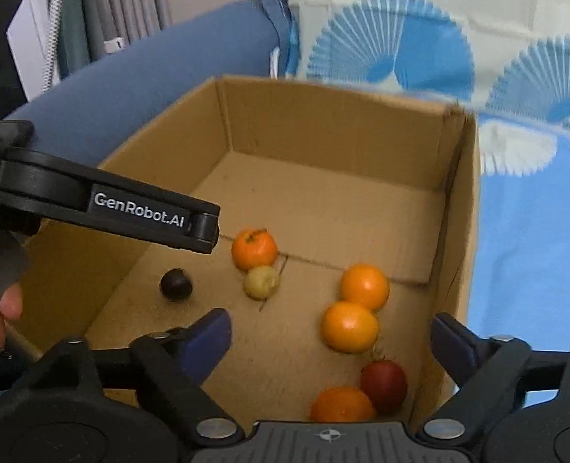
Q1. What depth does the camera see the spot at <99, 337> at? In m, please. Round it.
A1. about 0.30 m

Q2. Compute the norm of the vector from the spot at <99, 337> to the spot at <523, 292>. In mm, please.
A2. about 390 mm

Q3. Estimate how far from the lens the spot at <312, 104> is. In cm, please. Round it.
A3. about 39 cm

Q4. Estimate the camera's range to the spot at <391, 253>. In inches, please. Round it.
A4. about 13 in

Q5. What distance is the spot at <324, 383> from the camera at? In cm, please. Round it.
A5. about 26 cm

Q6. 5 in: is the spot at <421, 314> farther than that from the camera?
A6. yes

